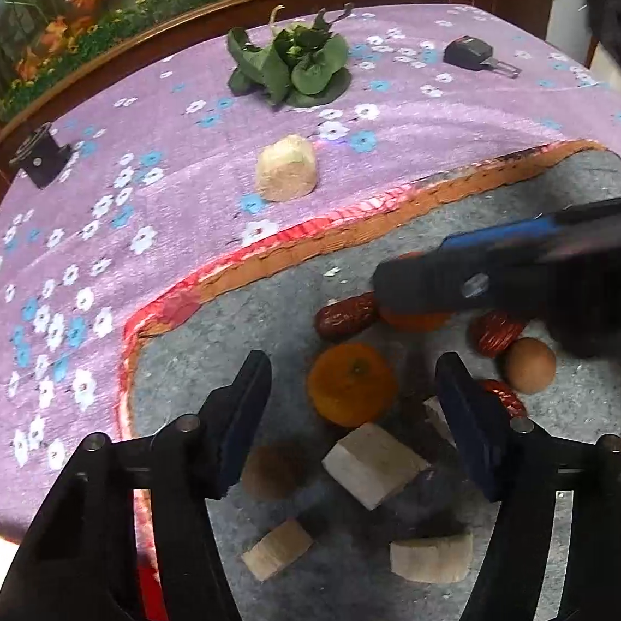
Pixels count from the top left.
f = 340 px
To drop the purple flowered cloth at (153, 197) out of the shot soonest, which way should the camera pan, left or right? right
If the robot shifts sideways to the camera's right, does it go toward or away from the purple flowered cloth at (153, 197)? away from
